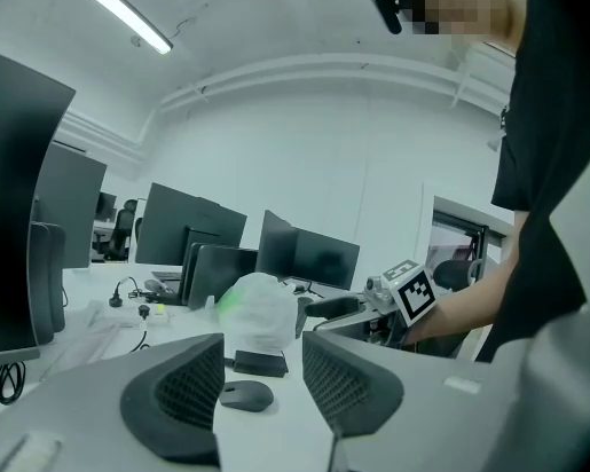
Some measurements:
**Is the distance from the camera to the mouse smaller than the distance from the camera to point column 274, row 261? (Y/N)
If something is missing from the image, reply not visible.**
Y.

